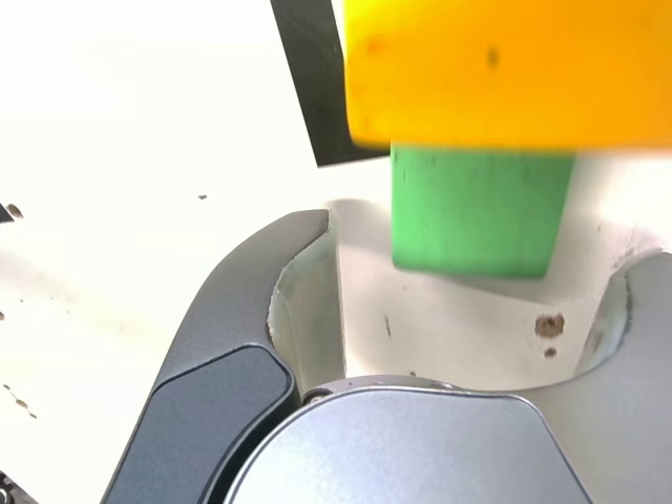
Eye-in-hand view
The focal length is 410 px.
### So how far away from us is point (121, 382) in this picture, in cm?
about 27.4cm

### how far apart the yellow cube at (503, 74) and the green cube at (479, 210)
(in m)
about 0.060m

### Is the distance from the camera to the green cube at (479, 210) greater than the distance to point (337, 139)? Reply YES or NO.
NO

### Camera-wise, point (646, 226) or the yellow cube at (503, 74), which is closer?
the yellow cube at (503, 74)

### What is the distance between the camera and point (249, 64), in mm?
about 133mm

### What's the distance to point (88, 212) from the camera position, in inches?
about 7.5in

